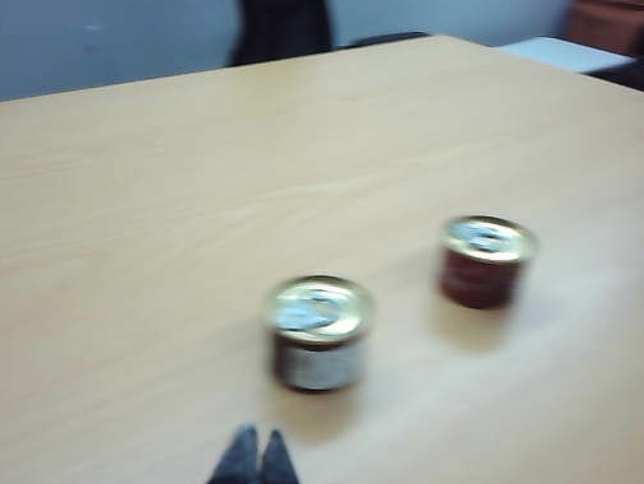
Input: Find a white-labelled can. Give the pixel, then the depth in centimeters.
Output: (320,333), 29.3 cm
